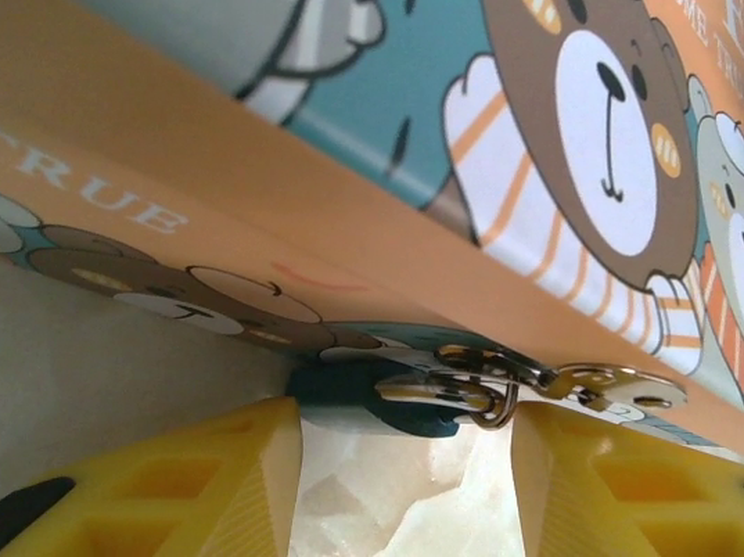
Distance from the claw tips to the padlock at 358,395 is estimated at 1.0 cm.
